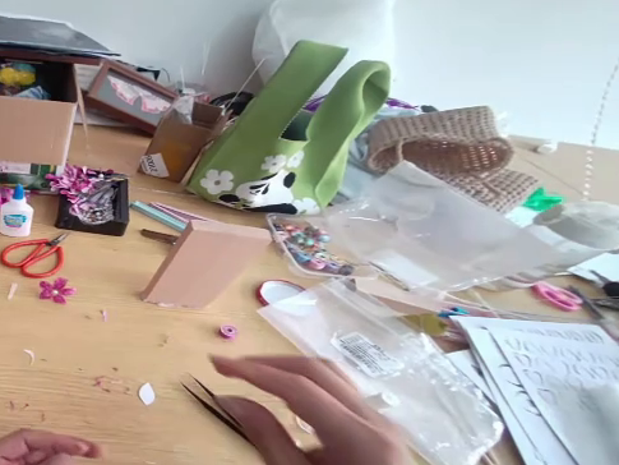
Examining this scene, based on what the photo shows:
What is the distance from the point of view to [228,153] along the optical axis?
610mm

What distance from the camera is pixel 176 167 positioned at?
695mm

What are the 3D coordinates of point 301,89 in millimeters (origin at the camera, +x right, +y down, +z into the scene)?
(-12, -210, 542)

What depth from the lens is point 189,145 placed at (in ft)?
2.248

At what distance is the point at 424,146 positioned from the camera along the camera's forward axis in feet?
3.256

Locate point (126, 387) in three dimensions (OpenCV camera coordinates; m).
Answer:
(-0.145, 0.193, 0.346)

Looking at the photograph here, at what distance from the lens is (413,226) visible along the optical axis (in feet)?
2.695

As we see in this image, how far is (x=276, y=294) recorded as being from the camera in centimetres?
56.8

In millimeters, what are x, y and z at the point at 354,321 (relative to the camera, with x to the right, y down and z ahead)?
(50, 141, 575)

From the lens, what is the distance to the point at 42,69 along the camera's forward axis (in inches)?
21.42

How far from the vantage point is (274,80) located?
0.545 m

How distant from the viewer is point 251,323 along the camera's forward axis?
0.506 meters
